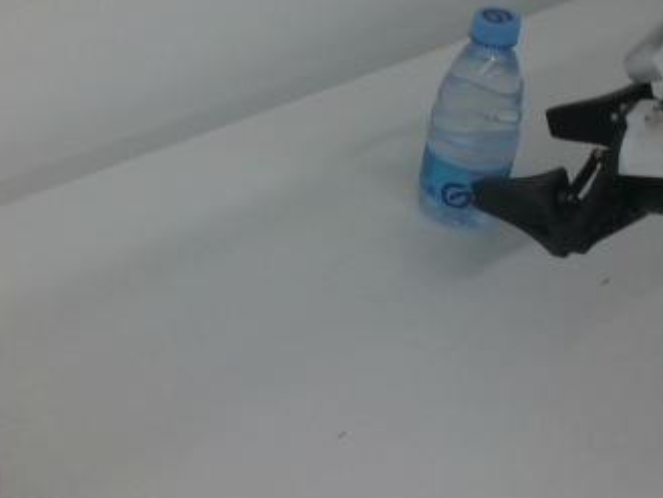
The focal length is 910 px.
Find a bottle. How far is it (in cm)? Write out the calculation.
Location: (474, 128)
Edges: (454, 227), (498, 9)
Apparent size = √((498 - 454)² + (227 - 9)²) = 222 px
Real size ≈ 15.6 cm
Distance = focal length × real size / apparent size = 910 × 15.6 / 222 = 63.9 cm
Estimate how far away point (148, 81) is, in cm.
75.6
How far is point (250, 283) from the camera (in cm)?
60.1
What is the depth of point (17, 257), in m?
0.609
